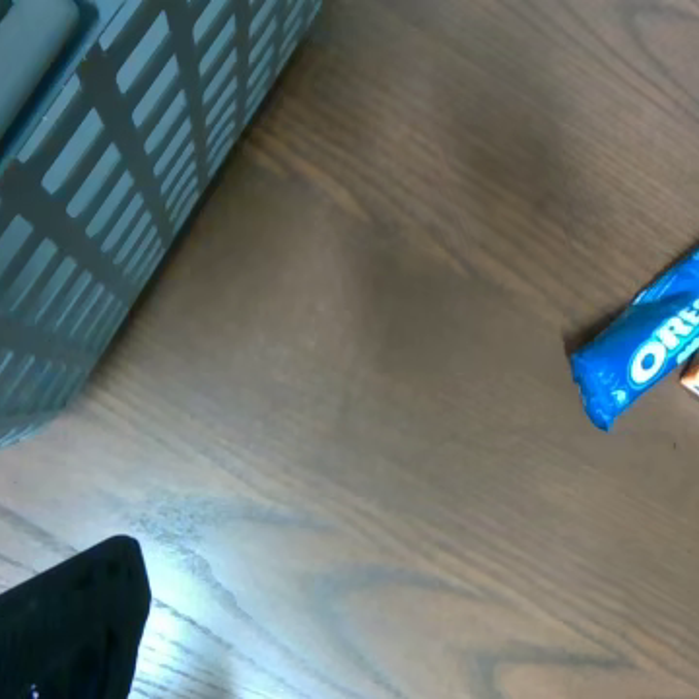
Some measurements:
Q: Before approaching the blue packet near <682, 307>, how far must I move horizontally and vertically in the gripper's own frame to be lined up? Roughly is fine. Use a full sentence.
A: To line the gripper up with the blue packet near <682, 307> in its own frame, it should move 16 cm to the right and 8 cm down.
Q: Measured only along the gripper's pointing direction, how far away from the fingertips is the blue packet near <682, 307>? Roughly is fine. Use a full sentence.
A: Only counting the approach direction, the blue packet near <682, 307> is forward of the fingertip plane by 31 cm.
